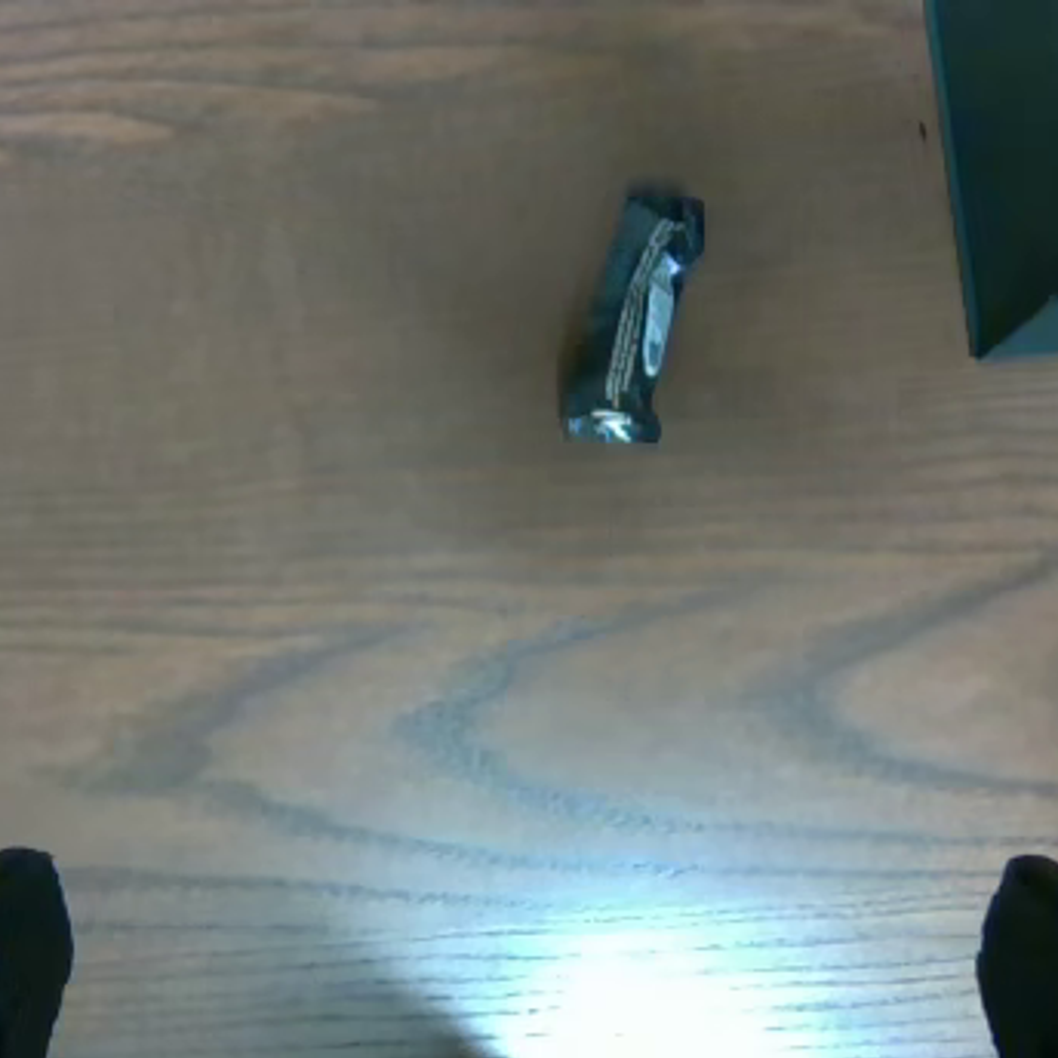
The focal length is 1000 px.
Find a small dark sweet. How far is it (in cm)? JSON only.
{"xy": [662, 226], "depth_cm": 30.9}
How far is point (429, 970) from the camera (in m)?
0.313
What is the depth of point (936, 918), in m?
0.303
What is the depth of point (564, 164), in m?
0.337
